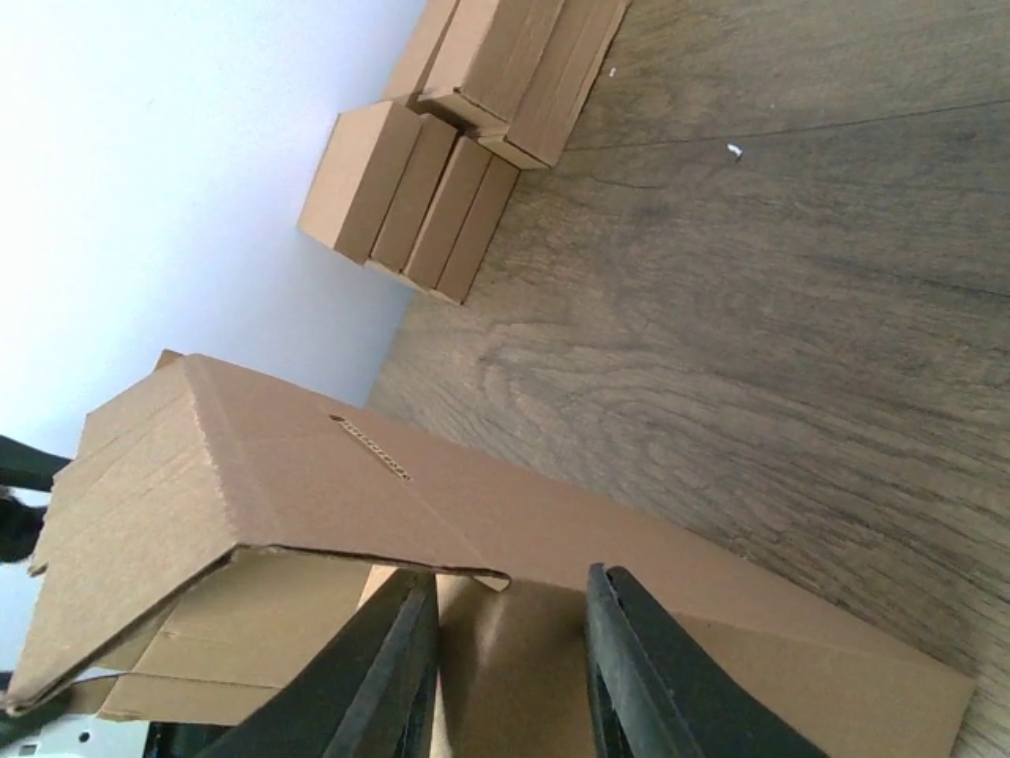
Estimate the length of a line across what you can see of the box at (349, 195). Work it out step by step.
True span ≈ 12.8 cm
Endpoints: (329, 247), (387, 102)
Span in pixels = √((387 - 329)² + (247 - 102)²) = 156 px
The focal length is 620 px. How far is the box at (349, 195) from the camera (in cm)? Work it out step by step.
Distance = focal length × true span / span in pixels = 620 × 12.8 / 156 = 50.9 cm
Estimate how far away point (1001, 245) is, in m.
0.229
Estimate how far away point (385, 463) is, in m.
0.139
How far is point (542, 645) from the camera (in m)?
0.090
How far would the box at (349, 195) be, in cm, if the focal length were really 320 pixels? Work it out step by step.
Distance = focal length × true span / span in pixels = 320 × 12.8 / 156 = 26.3 cm
